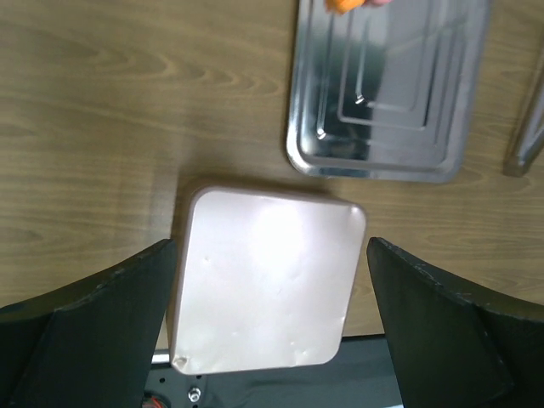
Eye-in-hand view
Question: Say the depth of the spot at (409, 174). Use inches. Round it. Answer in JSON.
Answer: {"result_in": 16}

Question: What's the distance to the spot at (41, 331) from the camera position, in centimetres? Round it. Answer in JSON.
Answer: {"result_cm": 6}

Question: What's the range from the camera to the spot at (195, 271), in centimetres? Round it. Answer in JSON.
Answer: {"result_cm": 29}

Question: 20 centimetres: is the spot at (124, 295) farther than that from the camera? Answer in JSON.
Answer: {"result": false}

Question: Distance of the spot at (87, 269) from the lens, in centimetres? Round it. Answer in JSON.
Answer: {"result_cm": 32}

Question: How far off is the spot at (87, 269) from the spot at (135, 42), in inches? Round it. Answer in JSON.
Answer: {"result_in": 9}

